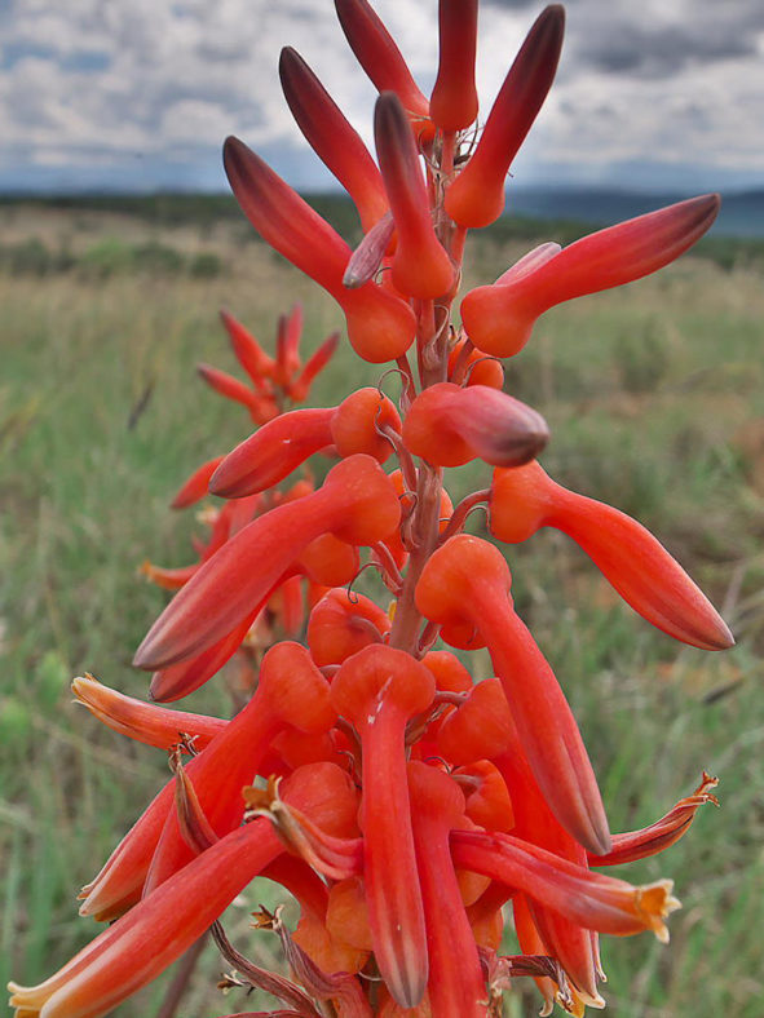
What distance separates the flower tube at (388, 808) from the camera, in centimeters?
~12.3cm

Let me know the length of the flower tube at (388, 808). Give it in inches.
~1.3in

